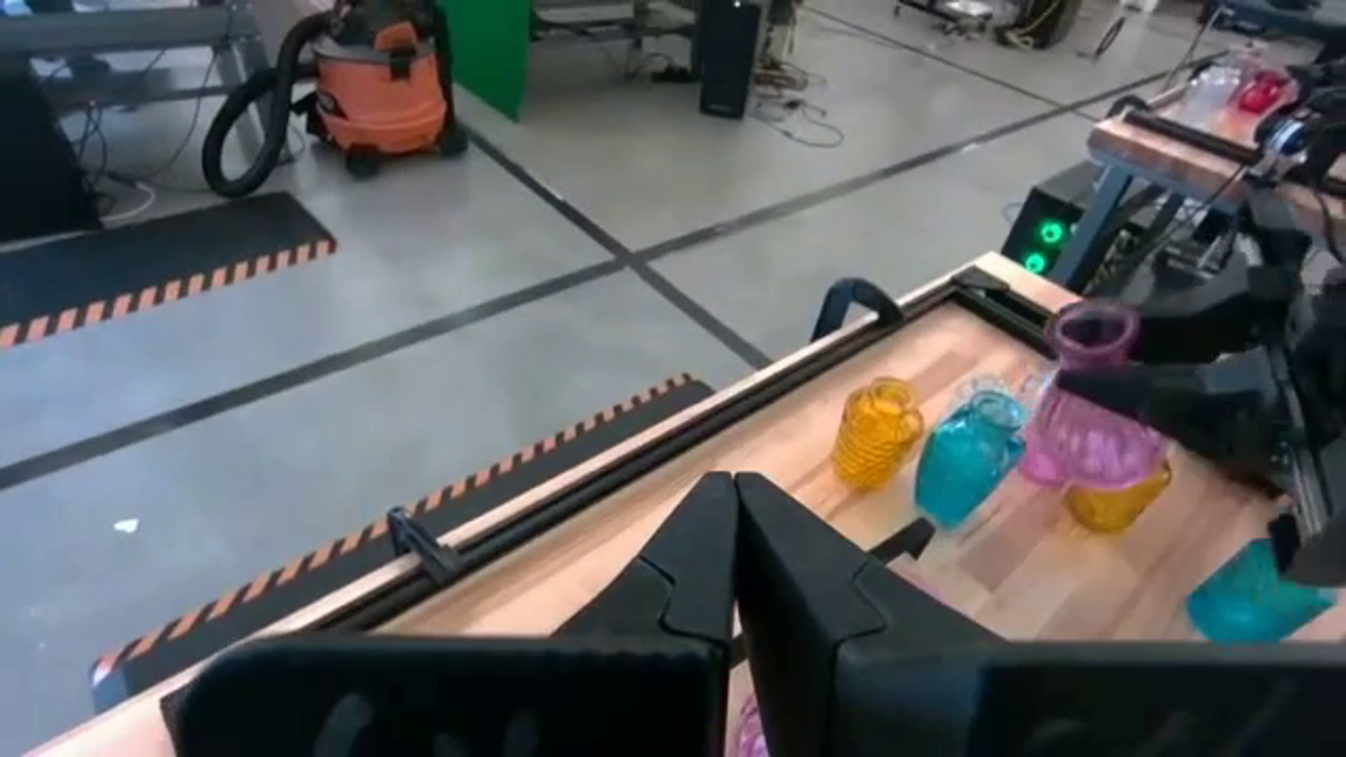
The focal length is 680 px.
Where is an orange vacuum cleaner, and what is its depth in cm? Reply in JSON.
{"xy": [375, 108], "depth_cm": 265.8}
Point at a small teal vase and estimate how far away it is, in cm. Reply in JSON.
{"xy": [974, 444], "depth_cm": 57.0}
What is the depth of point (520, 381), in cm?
196.0
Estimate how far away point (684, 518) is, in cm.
8.6
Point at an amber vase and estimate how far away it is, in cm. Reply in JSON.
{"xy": [880, 432], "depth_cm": 60.3}
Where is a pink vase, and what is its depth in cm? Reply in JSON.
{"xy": [1090, 451], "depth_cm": 33.4}
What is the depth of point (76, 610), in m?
1.326
